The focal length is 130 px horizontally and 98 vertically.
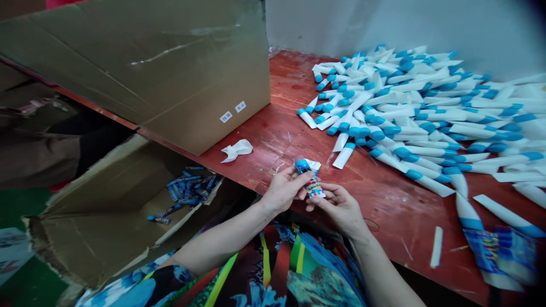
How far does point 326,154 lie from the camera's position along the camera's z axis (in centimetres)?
41.5

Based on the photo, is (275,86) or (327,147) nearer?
(327,147)

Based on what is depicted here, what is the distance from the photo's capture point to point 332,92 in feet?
1.652

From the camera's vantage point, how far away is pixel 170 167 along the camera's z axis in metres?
0.727

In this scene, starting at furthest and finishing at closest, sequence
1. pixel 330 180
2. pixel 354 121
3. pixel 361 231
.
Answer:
pixel 354 121 > pixel 330 180 > pixel 361 231

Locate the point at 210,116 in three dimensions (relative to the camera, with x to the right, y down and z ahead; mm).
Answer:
(-149, -131, 353)

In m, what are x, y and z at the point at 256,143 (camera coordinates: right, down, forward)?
(-0.034, -0.041, 0.448)

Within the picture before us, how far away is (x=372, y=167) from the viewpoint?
15.30 inches

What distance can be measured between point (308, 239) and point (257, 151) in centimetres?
34.1

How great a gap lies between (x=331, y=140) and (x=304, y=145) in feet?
0.319

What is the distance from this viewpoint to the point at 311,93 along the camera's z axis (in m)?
0.554

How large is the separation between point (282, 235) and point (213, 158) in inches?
13.34

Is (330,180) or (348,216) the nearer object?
(348,216)

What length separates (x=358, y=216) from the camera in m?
0.244

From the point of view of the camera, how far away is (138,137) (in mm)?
524

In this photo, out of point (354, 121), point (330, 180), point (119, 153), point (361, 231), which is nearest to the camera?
point (361, 231)

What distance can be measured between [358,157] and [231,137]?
41.2 centimetres

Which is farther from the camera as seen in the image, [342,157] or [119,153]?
[119,153]

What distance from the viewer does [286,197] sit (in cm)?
25.0

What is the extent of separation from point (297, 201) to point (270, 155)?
0.189 m

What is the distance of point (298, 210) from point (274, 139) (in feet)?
0.945

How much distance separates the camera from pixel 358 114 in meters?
0.450

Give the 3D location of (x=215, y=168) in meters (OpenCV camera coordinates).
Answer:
(-0.160, 0.064, 0.419)
